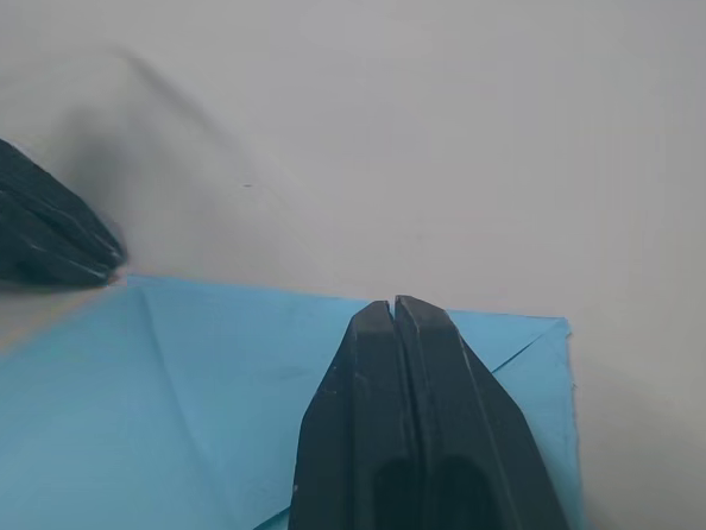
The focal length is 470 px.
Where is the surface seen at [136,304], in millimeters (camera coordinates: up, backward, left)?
(-10, -118, 55)

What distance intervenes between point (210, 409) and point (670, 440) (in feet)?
0.29

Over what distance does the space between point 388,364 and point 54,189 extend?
0.341ft

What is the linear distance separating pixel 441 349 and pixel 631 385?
0.148 feet

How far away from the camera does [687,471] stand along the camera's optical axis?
80mm

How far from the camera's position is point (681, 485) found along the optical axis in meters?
0.08

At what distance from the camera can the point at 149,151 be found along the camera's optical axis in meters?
0.15

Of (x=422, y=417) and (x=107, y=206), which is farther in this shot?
(x=107, y=206)

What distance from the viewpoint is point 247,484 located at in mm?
87

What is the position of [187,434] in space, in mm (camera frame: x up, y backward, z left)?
(-35, -95, 34)

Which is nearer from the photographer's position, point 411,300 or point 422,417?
point 422,417

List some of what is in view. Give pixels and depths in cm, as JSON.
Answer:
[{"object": "blue paper", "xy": [155, 398], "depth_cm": 10.1}]

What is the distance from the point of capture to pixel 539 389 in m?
0.09

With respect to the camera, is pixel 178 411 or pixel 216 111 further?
pixel 216 111

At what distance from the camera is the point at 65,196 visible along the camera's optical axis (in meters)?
0.12

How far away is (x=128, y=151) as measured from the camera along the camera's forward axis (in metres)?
0.15

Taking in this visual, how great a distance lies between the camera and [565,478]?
8.2 centimetres

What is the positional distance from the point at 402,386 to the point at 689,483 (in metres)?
0.06
